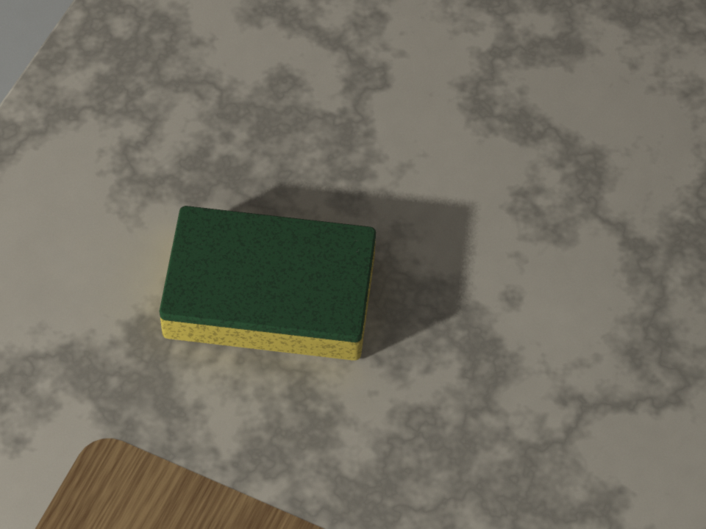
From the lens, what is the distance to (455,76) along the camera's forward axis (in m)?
1.060

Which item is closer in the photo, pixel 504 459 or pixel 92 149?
pixel 504 459

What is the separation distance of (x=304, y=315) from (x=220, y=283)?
0.147ft

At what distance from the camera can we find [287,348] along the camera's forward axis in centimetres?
96.5

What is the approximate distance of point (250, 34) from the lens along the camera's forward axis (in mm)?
1072

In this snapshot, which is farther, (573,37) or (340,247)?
(573,37)

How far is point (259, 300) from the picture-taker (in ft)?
3.138

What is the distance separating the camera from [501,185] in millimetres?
1024

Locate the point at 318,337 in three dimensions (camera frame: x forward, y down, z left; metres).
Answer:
(0.951, 0.035, 0.017)

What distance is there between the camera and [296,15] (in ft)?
3.543

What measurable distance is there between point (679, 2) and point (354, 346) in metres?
0.291

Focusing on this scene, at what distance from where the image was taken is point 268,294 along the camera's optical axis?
95.8cm

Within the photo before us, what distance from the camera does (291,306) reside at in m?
0.955

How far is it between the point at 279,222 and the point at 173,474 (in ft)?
0.452

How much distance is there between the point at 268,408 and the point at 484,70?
234mm

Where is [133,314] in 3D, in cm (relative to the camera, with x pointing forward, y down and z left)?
(98.0, 2.5, 10.9)

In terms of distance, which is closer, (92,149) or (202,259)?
(202,259)
